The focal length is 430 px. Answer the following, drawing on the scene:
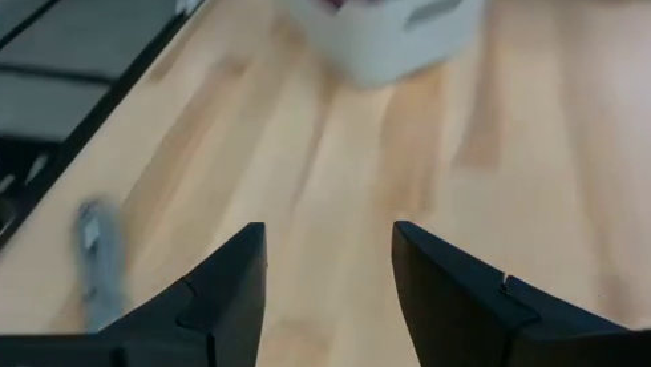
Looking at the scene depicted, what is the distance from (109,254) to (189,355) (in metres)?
0.24

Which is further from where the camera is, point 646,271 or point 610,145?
point 610,145

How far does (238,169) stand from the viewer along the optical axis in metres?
0.32

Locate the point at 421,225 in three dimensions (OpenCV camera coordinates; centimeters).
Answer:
(6.1, 2.7, 28.2)

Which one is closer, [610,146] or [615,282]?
[615,282]

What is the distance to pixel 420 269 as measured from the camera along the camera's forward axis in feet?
0.31

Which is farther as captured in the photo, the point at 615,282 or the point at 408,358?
the point at 615,282

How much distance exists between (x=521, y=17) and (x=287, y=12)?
23.1 cm

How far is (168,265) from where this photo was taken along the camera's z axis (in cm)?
26.7

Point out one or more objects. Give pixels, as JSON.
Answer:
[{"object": "cable", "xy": [94, 254]}]

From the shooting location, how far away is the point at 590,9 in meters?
0.44

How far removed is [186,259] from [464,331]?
0.729ft

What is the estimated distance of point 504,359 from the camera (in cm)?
6.7

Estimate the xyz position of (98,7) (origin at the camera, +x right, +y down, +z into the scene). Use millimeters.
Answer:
(-265, -206, 481)

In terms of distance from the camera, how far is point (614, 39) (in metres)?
0.40

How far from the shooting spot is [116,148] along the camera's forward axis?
1.093ft

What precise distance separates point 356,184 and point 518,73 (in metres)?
0.19

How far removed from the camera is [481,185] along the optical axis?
302 millimetres
